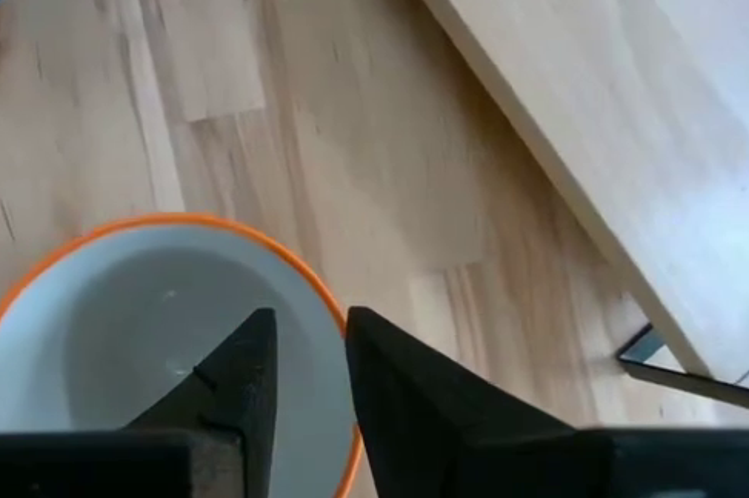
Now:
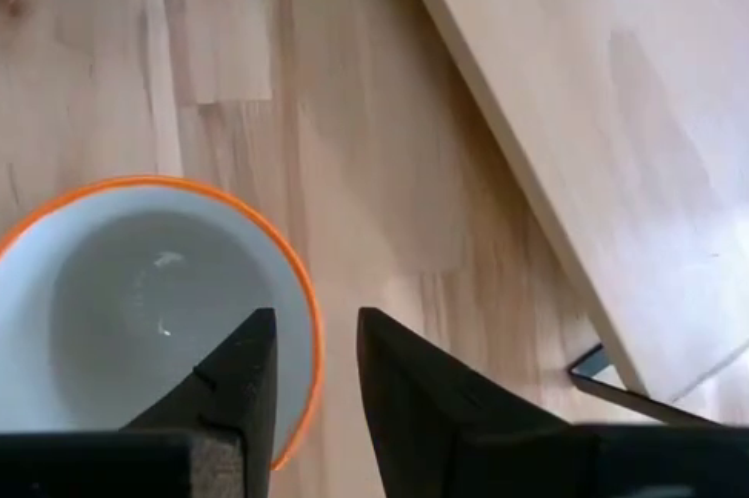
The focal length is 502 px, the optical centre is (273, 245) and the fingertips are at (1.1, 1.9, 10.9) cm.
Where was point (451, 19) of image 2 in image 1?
out of view
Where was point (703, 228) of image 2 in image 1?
out of view
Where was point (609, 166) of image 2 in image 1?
[635, 132]
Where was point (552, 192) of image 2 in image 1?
[577, 169]
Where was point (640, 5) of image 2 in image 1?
out of view
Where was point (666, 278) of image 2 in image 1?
[714, 246]
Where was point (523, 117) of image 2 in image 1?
[534, 92]
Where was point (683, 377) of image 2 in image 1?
[748, 354]
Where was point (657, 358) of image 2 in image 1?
[716, 335]
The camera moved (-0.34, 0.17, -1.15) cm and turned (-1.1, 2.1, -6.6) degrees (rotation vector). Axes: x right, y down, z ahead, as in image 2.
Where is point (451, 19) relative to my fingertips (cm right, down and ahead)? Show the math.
Same point in image 1: out of view, so can't triangulate
Depth by eye ≈ 19.6 cm
Right of the camera = (x − centre x) × depth / focal length = (451 − 273) × 19.6 / 502 = 6.9 cm
Down from the camera = (y − centre y) × depth / focal length = (19 − 245) × 19.6 / 502 = -8.8 cm
From the fingertips = (right, down, depth) − fingertips = (6.9, -8.8, 19.6) − (1.1, 1.9, 10.9) = (5.8, -10.7, 8.7) cm
Between the fingers? no
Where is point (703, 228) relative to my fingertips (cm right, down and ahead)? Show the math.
Same point in image 1: out of view, so can't triangulate
Depth by eye ≈ 21.2 cm
Right of the camera ≈ 18.4 cm
Down from the camera ≈ -0.7 cm
From the fingertips = (right, down, depth) − fingertips = (18.4, -0.7, 21.2) − (1.1, 1.9, 10.9) = (17.3, -2.6, 10.3) cm
Between the fingers? no
